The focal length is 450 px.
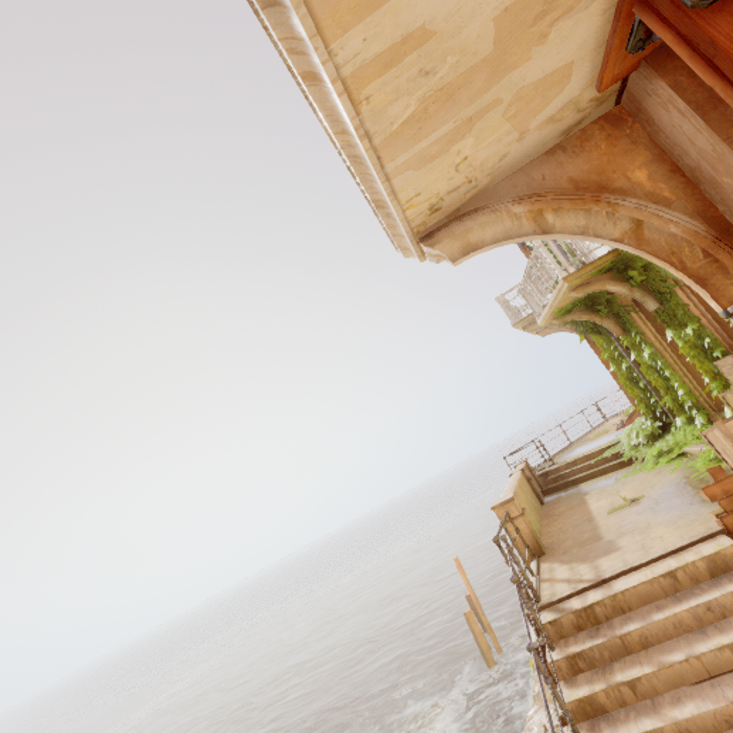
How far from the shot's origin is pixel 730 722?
441cm

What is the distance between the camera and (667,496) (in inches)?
334

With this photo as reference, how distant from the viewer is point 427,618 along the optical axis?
136 ft

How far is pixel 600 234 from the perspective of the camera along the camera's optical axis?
1962 mm

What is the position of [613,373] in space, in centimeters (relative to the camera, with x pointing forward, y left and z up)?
(1414, -767, -17)

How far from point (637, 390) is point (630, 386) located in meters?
0.21

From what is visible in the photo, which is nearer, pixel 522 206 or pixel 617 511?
pixel 522 206

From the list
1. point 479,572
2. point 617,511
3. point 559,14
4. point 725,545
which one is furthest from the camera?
point 479,572

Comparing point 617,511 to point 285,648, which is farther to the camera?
point 285,648

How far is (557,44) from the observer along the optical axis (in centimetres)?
144

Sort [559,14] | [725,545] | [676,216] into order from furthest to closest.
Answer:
[725,545]
[676,216]
[559,14]

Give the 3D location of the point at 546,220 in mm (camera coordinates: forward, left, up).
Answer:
(2013, -810, 662)

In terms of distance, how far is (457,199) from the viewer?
202 cm

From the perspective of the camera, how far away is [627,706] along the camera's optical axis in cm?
510

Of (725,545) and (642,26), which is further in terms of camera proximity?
(725,545)

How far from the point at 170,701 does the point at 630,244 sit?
89.0 meters

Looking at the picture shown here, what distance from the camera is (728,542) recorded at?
5.75 m

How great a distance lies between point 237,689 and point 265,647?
18.0 metres

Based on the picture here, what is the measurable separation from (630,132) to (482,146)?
2.35 feet

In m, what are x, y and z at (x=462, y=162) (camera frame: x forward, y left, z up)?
(1.78, -0.39, 0.82)

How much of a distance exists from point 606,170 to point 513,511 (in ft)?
27.8

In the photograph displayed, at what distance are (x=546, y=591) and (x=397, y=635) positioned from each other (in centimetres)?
3970

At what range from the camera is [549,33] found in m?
1.37
